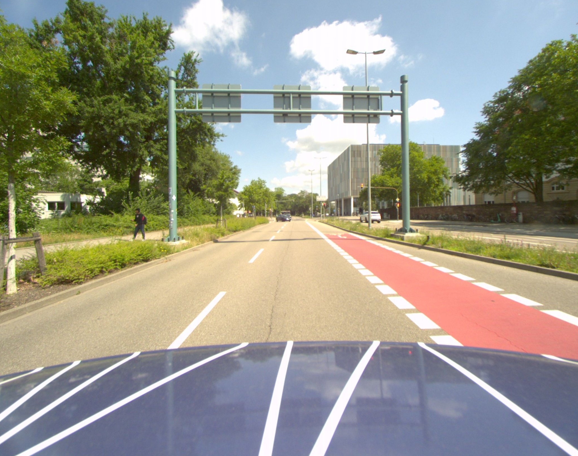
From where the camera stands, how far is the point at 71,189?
46.4 metres

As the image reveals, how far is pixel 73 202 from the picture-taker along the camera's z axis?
30.6 metres

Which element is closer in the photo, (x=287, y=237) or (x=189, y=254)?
(x=189, y=254)

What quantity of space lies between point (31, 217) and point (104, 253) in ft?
31.8

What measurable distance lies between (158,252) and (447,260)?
957 cm

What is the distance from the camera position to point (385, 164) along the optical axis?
55306mm

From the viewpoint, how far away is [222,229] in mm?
17452

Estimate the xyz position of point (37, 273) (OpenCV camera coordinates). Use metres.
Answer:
(-5.68, 1.02, 5.85)

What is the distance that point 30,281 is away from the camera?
227 inches

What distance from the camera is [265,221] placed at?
36.5 metres

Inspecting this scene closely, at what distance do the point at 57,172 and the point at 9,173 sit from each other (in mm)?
661

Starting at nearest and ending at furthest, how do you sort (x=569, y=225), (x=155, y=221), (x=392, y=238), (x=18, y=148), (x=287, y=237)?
(x=18, y=148) < (x=392, y=238) < (x=287, y=237) < (x=155, y=221) < (x=569, y=225)

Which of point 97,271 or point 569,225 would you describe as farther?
point 569,225

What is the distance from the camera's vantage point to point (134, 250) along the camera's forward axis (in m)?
7.91

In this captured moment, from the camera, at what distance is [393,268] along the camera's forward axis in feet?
23.4

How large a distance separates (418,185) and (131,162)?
45.2m

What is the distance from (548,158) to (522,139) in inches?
165

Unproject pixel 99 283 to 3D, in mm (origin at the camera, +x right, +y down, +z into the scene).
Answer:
(-4599, 1328, 6302)

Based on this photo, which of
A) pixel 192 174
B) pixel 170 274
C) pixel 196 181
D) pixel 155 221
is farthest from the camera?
pixel 192 174

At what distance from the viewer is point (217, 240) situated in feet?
48.7

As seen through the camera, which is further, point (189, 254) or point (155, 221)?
point (155, 221)

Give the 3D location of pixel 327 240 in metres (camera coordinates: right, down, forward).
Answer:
(2.17, 0.66, 14.47)

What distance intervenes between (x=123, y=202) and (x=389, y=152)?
164 feet
